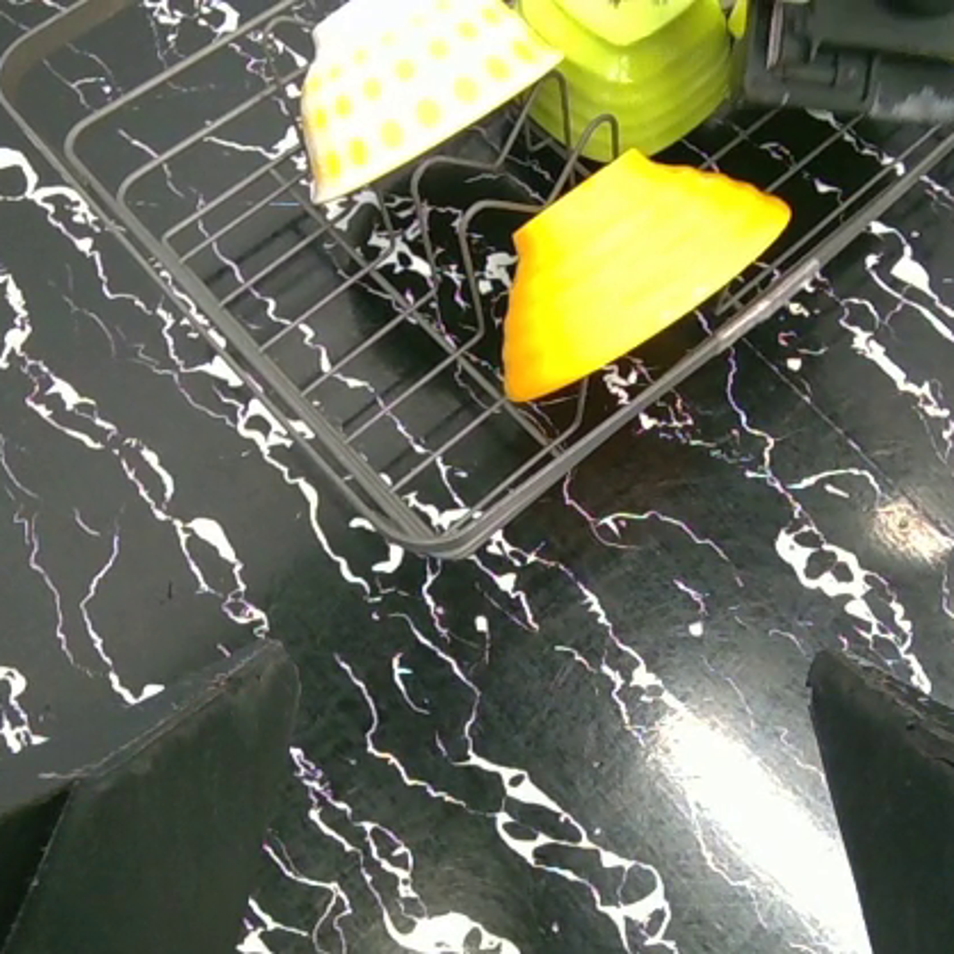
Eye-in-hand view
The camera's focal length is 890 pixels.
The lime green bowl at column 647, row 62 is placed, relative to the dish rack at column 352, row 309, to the right in this shot.
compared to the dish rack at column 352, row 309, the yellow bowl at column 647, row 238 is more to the right in this shot.
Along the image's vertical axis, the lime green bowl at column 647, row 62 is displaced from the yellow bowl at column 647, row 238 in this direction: up.
